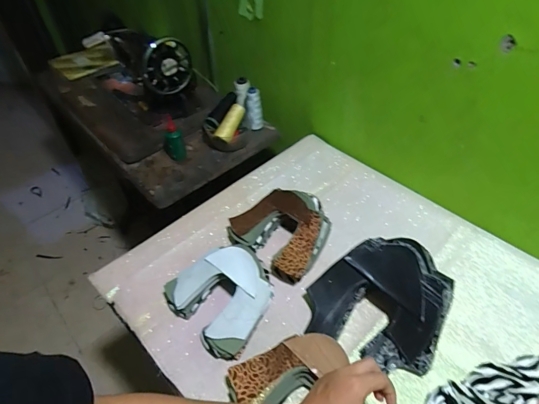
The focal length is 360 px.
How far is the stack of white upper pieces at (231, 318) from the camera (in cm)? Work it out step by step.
Edges: (169, 280), (238, 357)
Real size ~ 17.1 cm
Size in the image = sqrt((238 - 169)**2 + (357 - 280)**2) = 103 px
Depth = focal length * real size / size in the image = 360 * 17.1 / 103 = 59.8 cm
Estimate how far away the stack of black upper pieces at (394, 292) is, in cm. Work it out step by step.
Edges: (304, 297), (453, 297)
Real size ~ 24.0 cm
Size in the image = 453 - 304 = 149 px
Depth = focal length * real size / size in the image = 360 * 24.0 / 149 = 58.0 cm
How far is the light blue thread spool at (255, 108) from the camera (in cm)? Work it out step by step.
Edges: (251, 86), (256, 130)
Real size ~ 11.6 cm
Size in the image = sqrt((256 - 251)**2 + (130 - 86)**2) = 44 px
Depth = focal length * real size / size in the image = 360 * 11.6 / 44 = 94.9 cm
